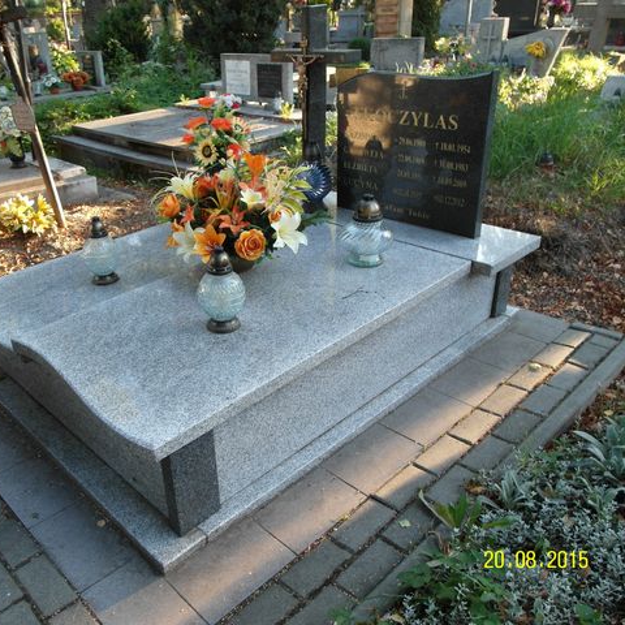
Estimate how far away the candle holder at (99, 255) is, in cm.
224.3
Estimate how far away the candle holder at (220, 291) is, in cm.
186.3
